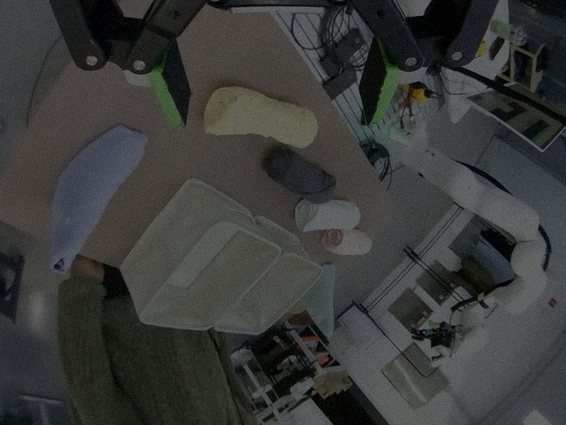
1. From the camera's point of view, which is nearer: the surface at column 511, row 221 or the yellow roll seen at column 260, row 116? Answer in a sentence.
It looks like the yellow roll seen at column 260, row 116 is nearer.
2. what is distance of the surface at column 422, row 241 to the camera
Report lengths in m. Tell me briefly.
About 4.32 m from the camera.
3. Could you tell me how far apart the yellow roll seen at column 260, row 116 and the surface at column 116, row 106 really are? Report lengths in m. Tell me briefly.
Looks like 0.24 m.
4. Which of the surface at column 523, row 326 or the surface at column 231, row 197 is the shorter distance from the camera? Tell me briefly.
Closer: the surface at column 231, row 197
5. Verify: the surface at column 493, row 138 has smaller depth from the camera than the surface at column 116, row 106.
No.
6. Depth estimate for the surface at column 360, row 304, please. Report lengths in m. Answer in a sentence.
The camera is 4.38 m from the surface at column 360, row 304.
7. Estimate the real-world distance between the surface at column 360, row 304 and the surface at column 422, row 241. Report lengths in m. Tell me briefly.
About 1.28 m.
